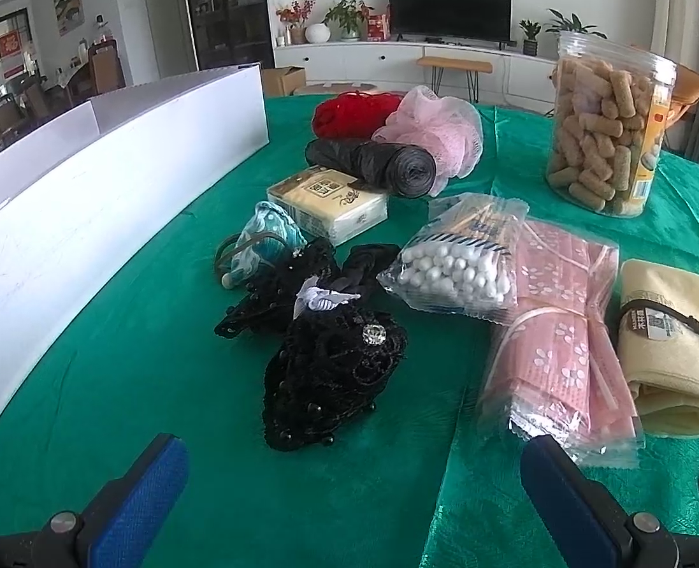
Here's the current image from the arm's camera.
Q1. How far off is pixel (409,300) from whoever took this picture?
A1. 190 mm

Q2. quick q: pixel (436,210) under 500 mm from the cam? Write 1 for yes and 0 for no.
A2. 1

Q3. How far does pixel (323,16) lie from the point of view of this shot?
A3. 2530 mm

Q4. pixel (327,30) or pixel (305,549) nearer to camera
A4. pixel (305,549)

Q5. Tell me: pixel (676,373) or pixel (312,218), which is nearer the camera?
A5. pixel (676,373)

